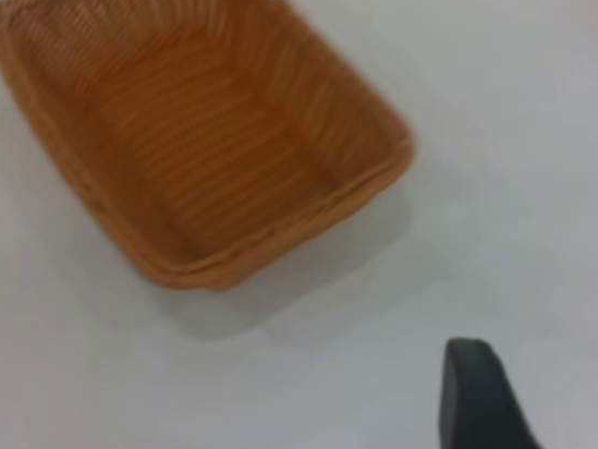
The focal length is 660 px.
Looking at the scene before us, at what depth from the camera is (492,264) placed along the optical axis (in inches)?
18.91

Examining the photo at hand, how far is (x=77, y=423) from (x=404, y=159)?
0.885 feet

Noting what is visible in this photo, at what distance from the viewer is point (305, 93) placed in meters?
0.496

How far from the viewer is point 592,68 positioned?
0.570 metres

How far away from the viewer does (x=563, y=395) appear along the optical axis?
0.433 m

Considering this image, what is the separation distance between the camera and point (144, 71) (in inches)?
21.91

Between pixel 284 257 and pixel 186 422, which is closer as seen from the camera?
pixel 186 422

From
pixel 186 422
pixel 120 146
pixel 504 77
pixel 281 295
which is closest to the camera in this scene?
pixel 186 422

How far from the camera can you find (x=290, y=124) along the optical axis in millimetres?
523

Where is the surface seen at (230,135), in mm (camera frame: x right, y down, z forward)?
(-54, -71, 526)

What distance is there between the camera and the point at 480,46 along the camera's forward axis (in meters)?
0.585

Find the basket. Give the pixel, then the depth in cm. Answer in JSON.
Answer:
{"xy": [223, 270], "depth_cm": 36.7}

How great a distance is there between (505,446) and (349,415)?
13.97 inches

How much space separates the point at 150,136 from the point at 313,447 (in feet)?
0.875

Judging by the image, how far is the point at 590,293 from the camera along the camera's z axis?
1.533ft

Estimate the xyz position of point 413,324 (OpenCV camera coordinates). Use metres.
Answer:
(0.079, 0.069, 0.459)

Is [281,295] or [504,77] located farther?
[504,77]

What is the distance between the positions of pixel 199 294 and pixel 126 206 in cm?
8.3
